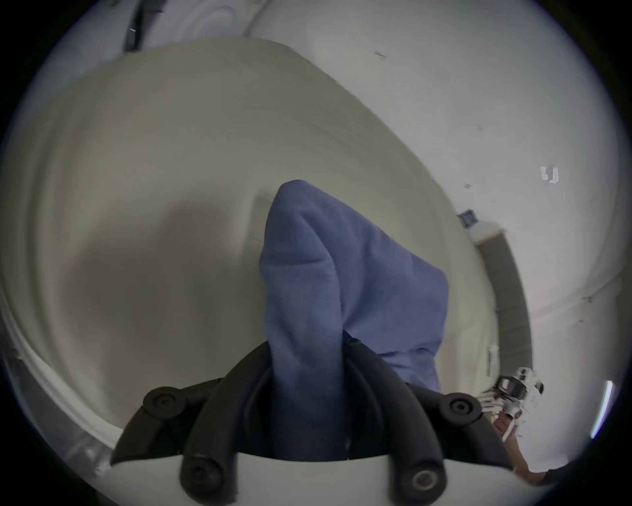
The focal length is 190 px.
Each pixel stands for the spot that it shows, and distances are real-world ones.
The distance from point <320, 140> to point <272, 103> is 3.8in.
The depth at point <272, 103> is 8.7in.
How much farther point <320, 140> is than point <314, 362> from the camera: 6.7in.
